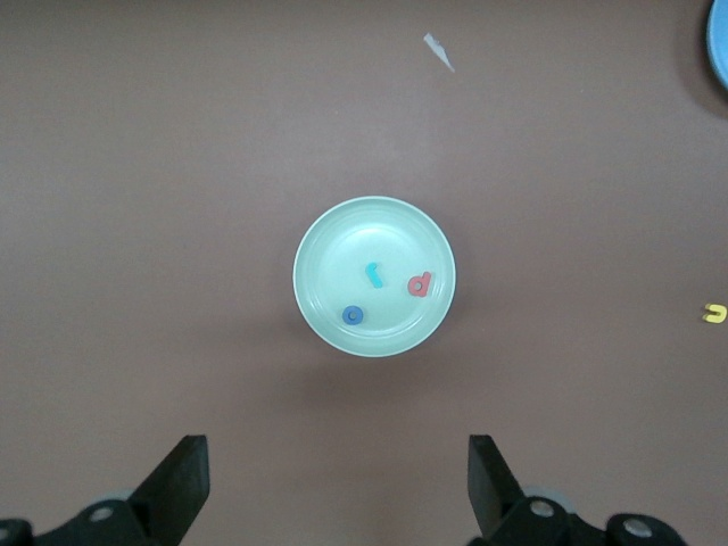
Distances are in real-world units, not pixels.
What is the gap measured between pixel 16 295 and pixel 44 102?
24.3 cm

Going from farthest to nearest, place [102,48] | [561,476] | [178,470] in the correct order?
[561,476], [102,48], [178,470]

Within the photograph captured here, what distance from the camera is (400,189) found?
0.550m

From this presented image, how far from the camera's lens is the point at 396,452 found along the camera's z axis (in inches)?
23.30

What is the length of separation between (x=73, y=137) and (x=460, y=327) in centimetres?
53.7

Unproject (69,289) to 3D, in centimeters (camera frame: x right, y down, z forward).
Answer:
(-38.1, 1.5, 55.9)

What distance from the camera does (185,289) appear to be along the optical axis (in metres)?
0.561

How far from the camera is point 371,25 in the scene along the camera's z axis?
0.525 m

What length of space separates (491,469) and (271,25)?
0.556 meters

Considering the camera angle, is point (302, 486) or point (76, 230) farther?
point (302, 486)

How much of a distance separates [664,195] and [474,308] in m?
0.280

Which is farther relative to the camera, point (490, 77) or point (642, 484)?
point (642, 484)

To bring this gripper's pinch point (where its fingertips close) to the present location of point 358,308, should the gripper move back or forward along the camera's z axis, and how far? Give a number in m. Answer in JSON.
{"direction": "forward", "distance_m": 0.391}

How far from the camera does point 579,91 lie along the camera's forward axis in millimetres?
538

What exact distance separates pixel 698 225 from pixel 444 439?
0.430 metres

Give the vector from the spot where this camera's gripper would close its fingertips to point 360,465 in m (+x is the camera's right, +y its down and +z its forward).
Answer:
(0.000, 0.192, 0.429)

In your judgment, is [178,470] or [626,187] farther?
[626,187]

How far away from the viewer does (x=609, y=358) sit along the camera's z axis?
58.0 centimetres

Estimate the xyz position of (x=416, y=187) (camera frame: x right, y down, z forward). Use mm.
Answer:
(61, -113, 549)

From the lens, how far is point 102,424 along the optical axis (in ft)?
1.909

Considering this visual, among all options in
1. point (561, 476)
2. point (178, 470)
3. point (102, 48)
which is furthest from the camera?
point (561, 476)

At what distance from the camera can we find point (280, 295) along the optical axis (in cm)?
56.3

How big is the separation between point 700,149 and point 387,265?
419 mm

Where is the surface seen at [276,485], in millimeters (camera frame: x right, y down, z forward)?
(-123, 281, 595)

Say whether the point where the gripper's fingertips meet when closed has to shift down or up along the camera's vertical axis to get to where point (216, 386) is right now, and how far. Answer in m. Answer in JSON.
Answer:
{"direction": "down", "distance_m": 0.080}

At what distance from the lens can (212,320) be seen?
0.566m

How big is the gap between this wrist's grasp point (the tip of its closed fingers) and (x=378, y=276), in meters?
0.396
